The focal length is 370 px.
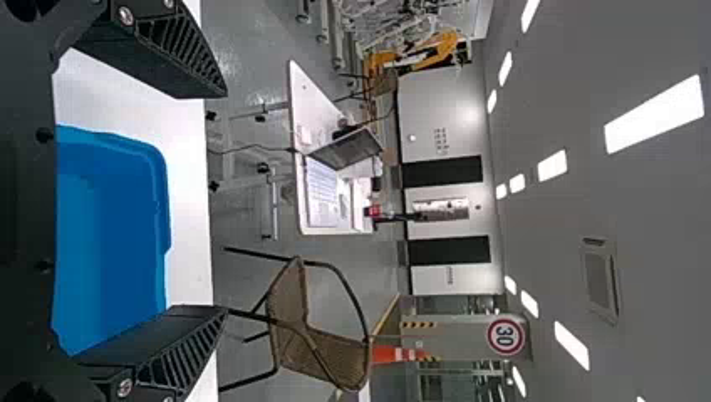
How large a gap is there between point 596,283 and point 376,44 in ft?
13.960

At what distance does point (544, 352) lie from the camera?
6.069 meters

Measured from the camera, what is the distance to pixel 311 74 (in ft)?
11.584

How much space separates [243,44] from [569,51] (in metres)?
3.747

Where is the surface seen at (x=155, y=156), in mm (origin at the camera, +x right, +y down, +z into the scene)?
(-233, -48, 409)

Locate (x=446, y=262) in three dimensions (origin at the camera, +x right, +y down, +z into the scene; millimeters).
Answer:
(2149, 1581, 9145)

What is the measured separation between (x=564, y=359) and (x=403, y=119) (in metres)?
5.805

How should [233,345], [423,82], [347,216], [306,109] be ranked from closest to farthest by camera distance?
[306,109] < [347,216] < [233,345] < [423,82]

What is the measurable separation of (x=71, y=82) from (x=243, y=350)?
1961 millimetres

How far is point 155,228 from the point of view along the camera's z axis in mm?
407

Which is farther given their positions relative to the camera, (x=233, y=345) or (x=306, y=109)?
(x=233, y=345)

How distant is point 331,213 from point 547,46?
4.794m

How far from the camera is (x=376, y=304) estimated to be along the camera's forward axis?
20.046 ft

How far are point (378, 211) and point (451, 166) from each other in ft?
22.836

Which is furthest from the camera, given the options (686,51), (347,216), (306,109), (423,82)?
(423,82)

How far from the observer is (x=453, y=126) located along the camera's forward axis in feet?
28.099

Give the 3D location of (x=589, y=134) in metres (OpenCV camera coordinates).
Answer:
(2.425, -0.687, 3.843)

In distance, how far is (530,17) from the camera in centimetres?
543.9

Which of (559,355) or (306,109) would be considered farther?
(559,355)

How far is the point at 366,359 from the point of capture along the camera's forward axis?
1.754 meters

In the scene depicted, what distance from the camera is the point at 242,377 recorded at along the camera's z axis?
2.017m

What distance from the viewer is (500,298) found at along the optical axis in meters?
8.967
